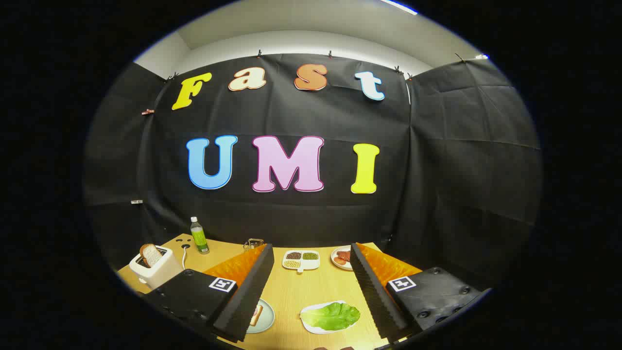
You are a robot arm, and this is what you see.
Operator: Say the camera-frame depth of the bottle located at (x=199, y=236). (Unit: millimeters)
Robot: 548
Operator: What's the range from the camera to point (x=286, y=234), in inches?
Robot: 32.1
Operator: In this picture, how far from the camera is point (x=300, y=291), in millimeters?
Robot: 413
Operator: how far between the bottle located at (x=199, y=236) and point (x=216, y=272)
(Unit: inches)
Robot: 27.6
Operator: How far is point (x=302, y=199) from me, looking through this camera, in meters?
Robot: 0.817
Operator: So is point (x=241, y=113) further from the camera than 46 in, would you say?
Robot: no
